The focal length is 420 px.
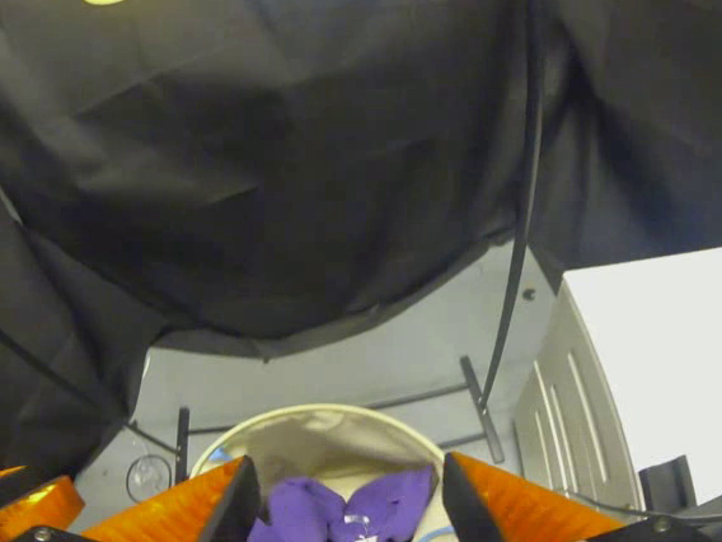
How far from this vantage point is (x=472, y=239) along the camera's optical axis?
132.8 centimetres

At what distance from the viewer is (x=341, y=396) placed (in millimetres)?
1092

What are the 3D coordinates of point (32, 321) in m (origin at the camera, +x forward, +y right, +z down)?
(0.893, -0.955, 0.158)

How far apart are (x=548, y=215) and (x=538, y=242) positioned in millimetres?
125

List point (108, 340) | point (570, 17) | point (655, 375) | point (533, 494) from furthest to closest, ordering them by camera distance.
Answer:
point (108, 340), point (570, 17), point (655, 375), point (533, 494)

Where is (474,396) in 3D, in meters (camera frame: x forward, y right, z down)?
(0.994, 0.302, 0.371)

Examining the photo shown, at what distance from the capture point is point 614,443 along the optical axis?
0.359 metres

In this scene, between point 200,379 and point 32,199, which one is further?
point 200,379

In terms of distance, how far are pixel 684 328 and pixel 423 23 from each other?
0.899 metres

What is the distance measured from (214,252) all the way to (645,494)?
1.068m

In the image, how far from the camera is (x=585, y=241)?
4.079ft

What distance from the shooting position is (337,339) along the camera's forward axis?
1.214 m

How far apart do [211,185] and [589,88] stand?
1.080 m

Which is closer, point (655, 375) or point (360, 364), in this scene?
point (655, 375)

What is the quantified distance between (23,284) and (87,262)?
22.5cm

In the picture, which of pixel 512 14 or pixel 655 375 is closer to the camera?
pixel 655 375

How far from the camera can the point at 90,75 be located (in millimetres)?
708

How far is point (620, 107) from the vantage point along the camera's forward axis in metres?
0.843

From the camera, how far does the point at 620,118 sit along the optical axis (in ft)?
2.833

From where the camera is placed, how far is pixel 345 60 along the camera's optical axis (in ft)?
2.666

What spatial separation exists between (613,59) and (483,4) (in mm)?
371

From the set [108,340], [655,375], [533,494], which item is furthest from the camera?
[108,340]

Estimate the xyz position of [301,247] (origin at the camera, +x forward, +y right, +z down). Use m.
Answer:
(1.081, -0.158, -0.072)
